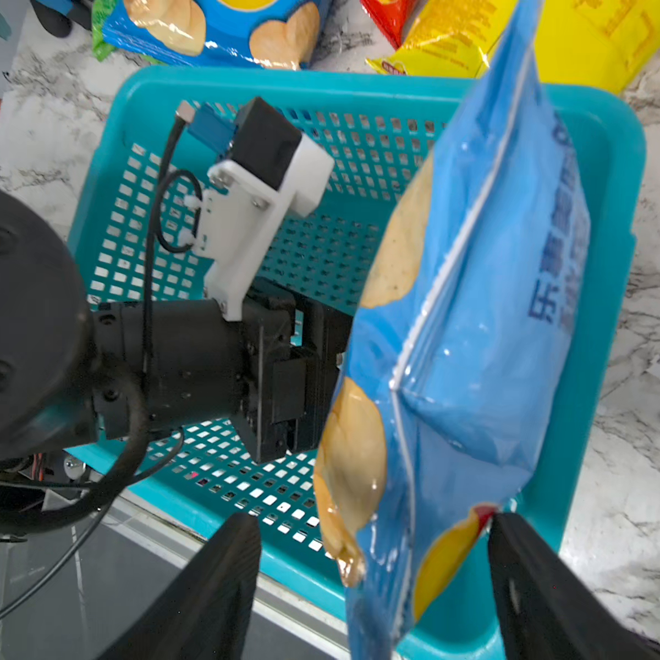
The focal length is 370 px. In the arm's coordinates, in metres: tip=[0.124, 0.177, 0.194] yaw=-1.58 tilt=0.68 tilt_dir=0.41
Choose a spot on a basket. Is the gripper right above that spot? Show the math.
Basket: at (378, 120)
Spot straight below the gripper: (366, 538)
Error right in the image ≈ -0.026 m (measured in the arm's xy plane; from this camera angle, the point appears right of the landing spot)
Error up in the image ≈ 0.185 m
Image right, in the arm's axes = (cos(yaw), sin(yaw)) = (cos(-1.58), sin(-1.58)) = (-0.009, -1.000)
Image up, in the arm's axes = (-sin(yaw), cos(yaw)) = (1.000, -0.009)
Move = error right × image right + error up × image up = -0.026 × (-0.009, -1.000) + 0.185 × (1.000, -0.009) = (0.185, 0.024) m
New position = tip + move = (0.124, 0.177) + (0.185, 0.024) = (0.309, 0.201) m
Length of the move = √(0.185² + 0.024²) = 0.187 m
Lined up (within 0.02 m)? 0.187 ≥ 0.02, so no
